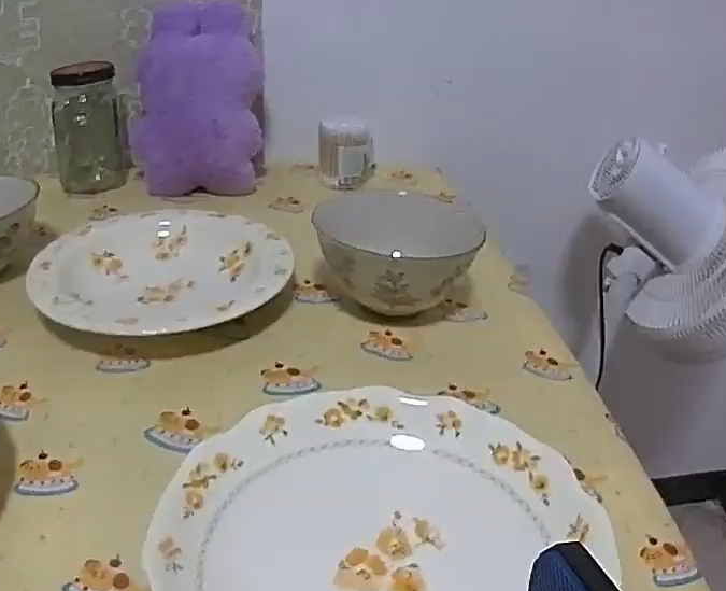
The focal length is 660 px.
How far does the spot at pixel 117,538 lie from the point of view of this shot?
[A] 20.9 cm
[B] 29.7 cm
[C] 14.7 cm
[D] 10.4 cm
[B] 29.7 cm
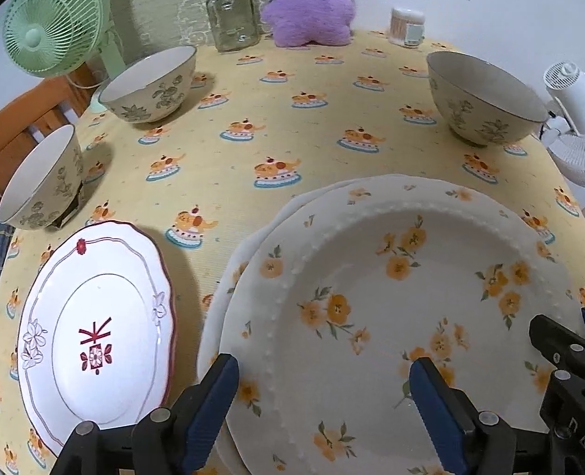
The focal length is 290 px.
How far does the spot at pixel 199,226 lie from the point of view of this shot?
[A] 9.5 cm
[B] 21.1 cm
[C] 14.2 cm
[B] 21.1 cm
